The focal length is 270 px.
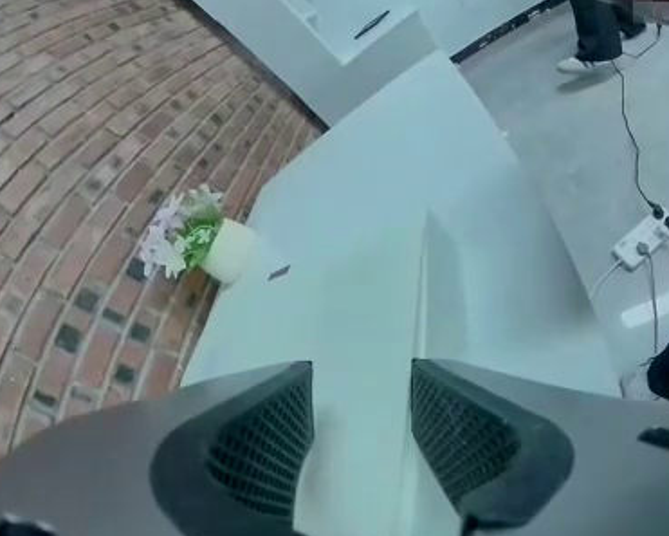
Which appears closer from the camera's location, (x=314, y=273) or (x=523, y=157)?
(x=314, y=273)

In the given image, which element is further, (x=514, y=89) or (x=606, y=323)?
(x=514, y=89)

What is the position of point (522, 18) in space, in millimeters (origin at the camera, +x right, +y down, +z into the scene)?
(1402, -1886, 1250)

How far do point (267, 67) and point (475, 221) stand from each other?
4.093 ft

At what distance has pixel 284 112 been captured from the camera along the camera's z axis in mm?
1033

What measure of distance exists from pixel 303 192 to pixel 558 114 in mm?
1252

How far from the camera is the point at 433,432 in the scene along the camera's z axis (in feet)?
0.327

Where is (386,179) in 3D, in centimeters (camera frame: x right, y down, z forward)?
(6.4, -11.0, 32.1)

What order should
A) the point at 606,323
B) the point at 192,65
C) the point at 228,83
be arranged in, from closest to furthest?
the point at 606,323 → the point at 192,65 → the point at 228,83

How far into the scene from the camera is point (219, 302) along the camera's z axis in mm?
562

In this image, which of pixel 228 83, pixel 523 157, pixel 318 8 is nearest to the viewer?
pixel 228 83

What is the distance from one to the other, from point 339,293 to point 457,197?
0.476 feet

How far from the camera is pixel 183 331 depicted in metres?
0.542

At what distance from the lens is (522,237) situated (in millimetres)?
163

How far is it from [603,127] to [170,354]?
1570mm

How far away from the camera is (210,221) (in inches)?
20.18

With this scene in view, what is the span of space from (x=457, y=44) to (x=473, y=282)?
2347 millimetres

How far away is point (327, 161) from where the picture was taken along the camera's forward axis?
0.498 metres

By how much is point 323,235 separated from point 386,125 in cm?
21.2

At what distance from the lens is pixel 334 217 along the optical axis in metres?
0.372

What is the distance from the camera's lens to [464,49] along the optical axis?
1556 millimetres

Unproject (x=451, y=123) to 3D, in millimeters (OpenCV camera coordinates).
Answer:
(139, -173, 277)

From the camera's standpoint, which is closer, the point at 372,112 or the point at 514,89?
the point at 372,112
